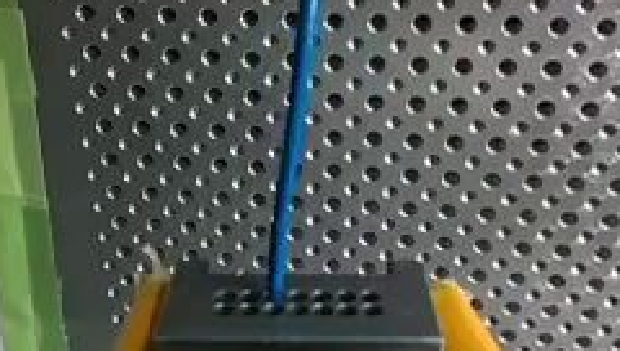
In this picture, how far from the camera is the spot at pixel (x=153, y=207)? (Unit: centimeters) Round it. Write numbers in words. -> Forty-three centimetres.
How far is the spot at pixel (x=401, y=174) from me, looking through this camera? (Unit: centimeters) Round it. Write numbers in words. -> Forty centimetres.
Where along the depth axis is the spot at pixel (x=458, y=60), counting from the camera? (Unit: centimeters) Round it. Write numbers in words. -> Thirty-seven centimetres.
